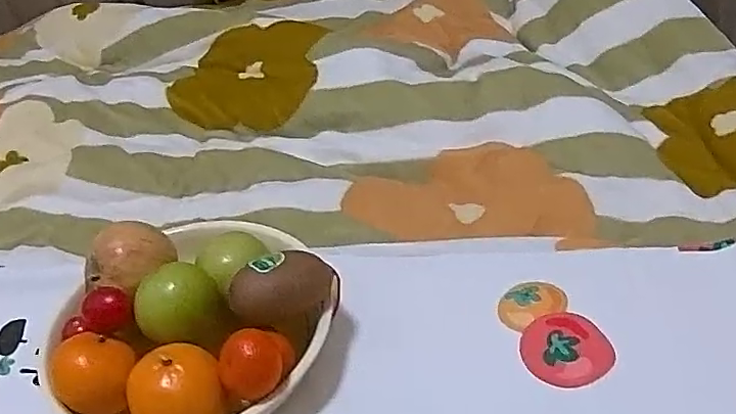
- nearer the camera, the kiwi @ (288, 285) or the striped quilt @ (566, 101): the kiwi
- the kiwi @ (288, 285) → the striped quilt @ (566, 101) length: 628 millimeters
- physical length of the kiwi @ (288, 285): 67 millimeters
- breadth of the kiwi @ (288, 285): 40 millimeters
